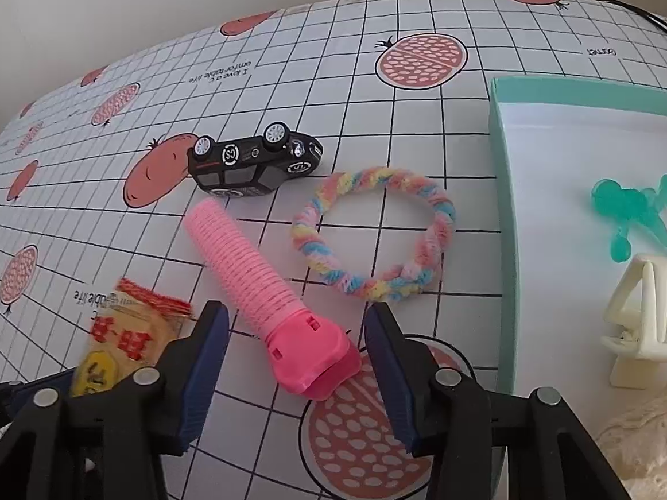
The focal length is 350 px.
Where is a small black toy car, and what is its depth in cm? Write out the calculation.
Location: (256, 165)
Edges: (189, 173), (322, 148)
Apparent size = sqrt((322 - 189)^2 + (173 - 148)^2) = 135 px
Real size ≈ 7.2 cm
Depth = focal length * real size / apparent size = 350 * 7.2 / 135 = 18.7 cm
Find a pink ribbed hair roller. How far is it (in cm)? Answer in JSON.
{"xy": [310, 352], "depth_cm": 11.1}
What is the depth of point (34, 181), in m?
0.345
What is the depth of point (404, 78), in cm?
20.6
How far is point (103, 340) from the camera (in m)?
0.147
